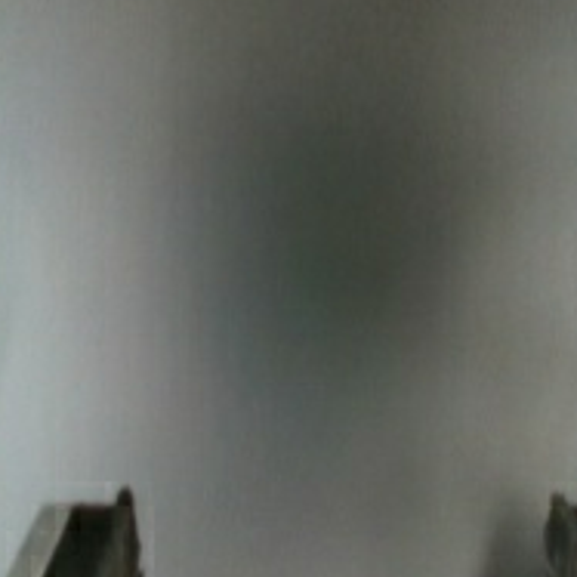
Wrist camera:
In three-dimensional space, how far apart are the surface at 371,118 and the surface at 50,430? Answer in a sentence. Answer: It's about 10.1 cm.
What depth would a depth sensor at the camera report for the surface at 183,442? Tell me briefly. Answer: Around 13.9 cm.
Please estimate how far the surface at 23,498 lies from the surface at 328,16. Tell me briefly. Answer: Just about 11.4 cm.
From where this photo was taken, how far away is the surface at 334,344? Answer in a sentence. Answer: That's 13.4 cm.
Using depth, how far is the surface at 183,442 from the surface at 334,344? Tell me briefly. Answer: Approximately 4.5 cm.
